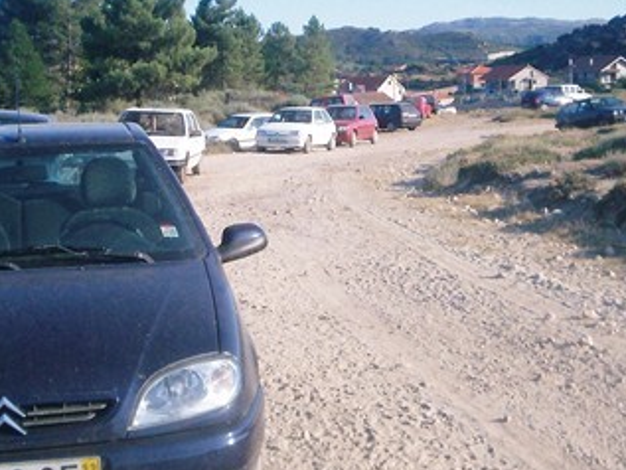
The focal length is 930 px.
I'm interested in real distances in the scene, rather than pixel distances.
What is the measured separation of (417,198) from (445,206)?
1567mm

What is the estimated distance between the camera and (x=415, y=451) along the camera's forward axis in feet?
15.1

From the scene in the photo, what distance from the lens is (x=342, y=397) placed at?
17.8 feet

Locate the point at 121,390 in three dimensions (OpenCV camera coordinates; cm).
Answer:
(-64, 52, 312)

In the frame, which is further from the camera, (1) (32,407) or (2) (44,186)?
(2) (44,186)

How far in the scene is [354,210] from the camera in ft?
50.0

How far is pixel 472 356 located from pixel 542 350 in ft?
1.62

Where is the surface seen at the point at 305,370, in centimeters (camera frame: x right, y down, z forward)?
(-6, 86, 600)

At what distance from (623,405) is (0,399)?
3.56 metres

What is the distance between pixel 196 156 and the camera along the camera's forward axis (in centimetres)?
2198

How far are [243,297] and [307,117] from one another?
24.7 m

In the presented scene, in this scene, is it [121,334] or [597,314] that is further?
[597,314]

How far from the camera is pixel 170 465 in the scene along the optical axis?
3.11m

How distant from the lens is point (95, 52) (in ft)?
154

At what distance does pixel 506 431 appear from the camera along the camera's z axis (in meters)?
4.90

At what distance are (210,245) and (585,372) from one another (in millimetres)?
2832

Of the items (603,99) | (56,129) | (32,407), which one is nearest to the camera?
(32,407)

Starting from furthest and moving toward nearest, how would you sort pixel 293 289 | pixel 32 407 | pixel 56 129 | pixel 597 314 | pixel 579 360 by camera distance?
1. pixel 293 289
2. pixel 597 314
3. pixel 579 360
4. pixel 56 129
5. pixel 32 407

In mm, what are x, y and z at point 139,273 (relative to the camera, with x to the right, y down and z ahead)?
(-733, 162, 3883)

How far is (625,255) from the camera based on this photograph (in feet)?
34.3

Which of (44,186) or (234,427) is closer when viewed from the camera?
(234,427)

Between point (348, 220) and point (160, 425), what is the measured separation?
10.9 meters

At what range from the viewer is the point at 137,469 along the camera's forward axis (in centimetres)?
306
